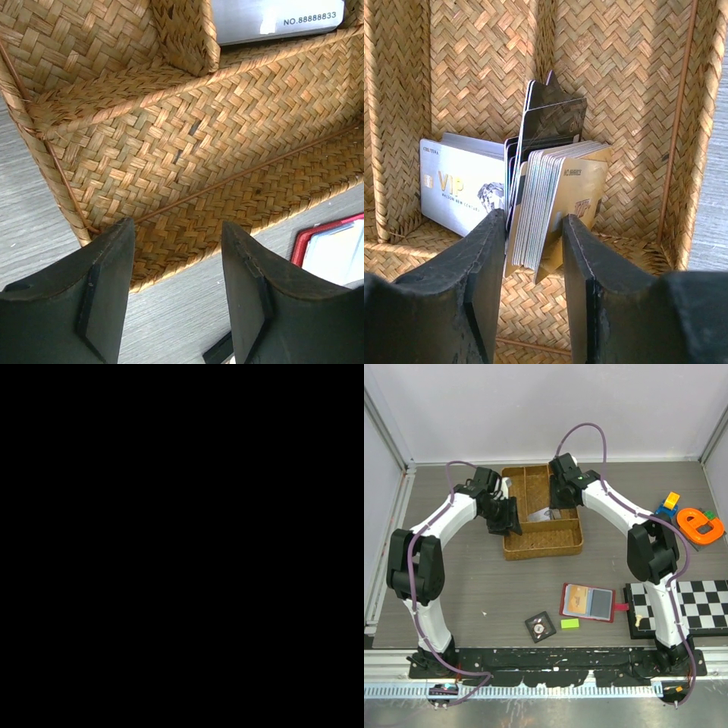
Distance from the end of the fingers to the white VIP card at (460,190), please.
=> The white VIP card at (460,190) is 66 mm away.
need to line the fingers up with the woven brown tray at (641,76), which way, left or right?
=> Right.
What's the depth to the woven brown tray at (641,76)?
=> Somewhere near 194 mm.
